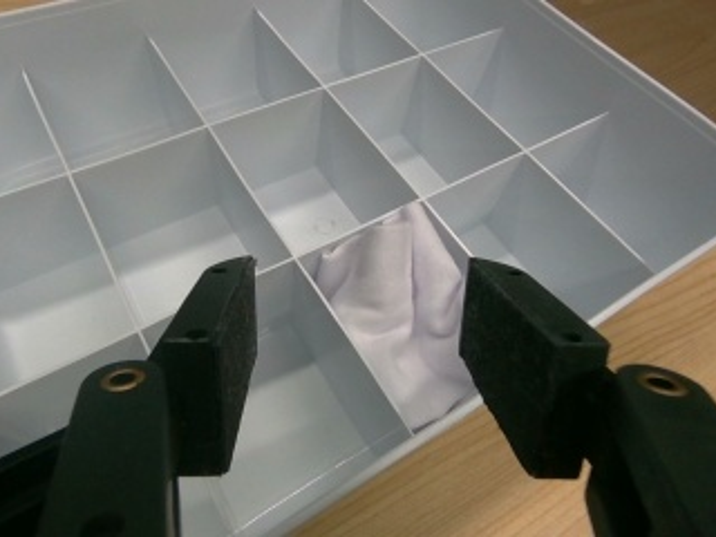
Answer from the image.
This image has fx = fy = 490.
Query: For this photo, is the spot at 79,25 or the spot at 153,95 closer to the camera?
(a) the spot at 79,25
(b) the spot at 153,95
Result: a
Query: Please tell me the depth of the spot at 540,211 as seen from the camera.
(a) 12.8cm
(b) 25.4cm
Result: b
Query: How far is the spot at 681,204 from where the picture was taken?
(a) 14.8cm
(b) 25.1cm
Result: b
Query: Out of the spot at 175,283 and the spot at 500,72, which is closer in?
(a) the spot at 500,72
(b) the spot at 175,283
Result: b
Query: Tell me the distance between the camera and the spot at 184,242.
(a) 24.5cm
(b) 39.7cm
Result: a
